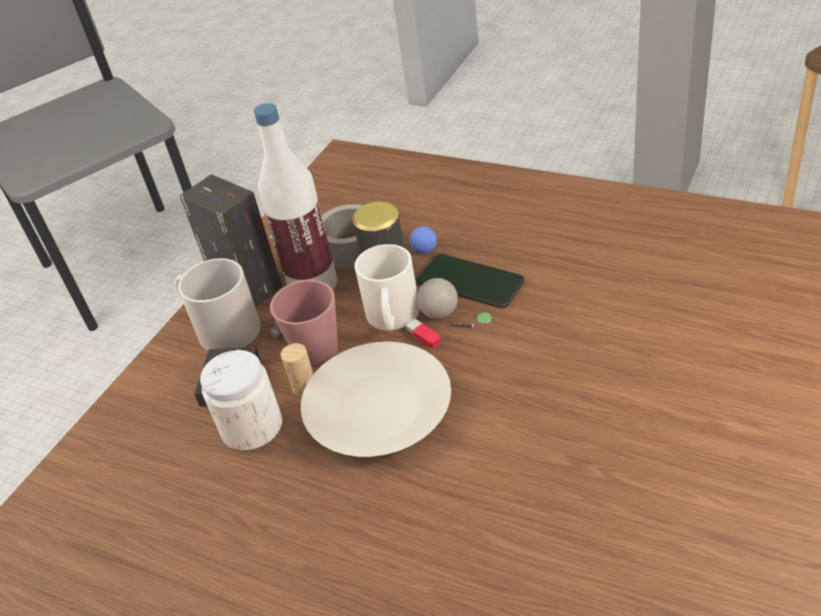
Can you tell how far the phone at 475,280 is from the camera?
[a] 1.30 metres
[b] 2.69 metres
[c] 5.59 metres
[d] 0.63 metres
a

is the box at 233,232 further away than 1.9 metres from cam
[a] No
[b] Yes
a

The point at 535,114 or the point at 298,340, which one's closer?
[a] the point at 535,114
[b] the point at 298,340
b

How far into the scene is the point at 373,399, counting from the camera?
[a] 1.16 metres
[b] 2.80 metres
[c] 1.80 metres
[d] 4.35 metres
a

